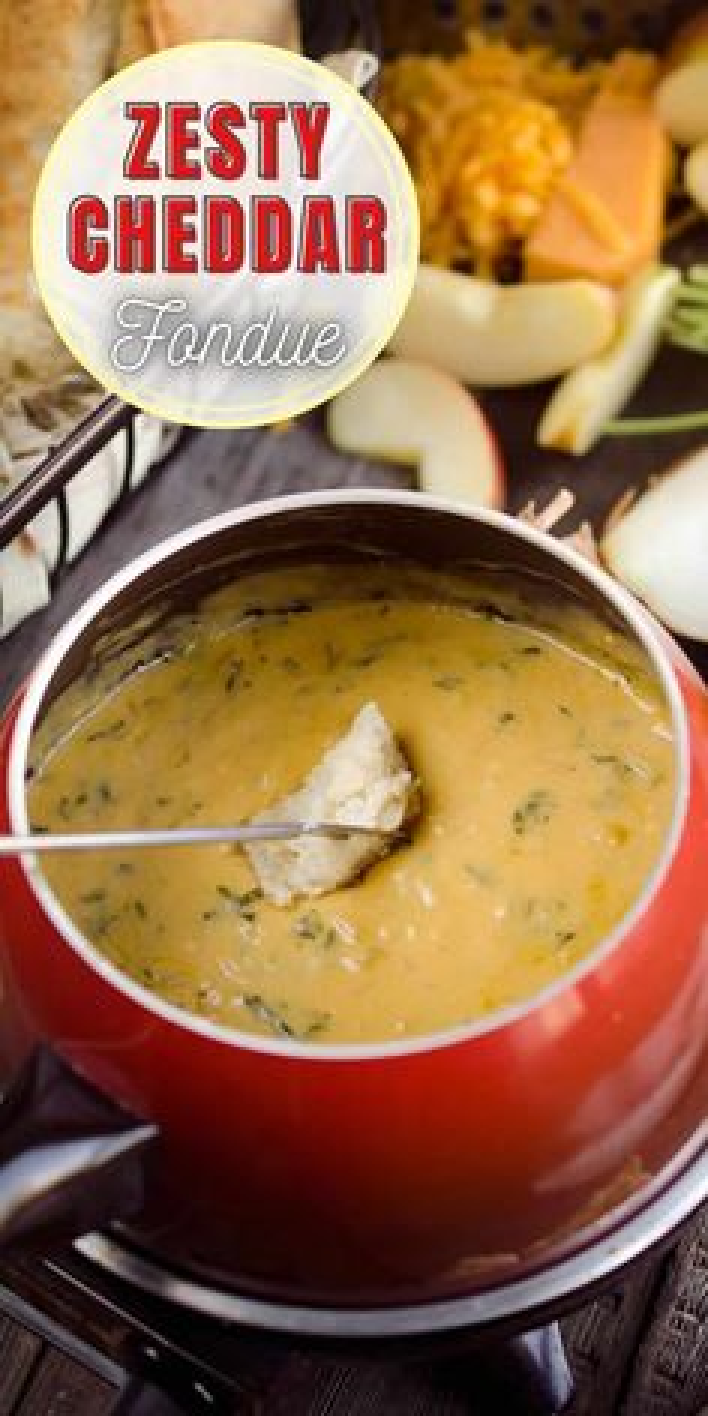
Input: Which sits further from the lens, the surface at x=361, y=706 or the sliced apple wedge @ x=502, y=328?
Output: the sliced apple wedge @ x=502, y=328
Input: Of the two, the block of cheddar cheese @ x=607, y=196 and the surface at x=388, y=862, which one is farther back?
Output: the block of cheddar cheese @ x=607, y=196
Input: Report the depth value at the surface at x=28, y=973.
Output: about 825 millimeters
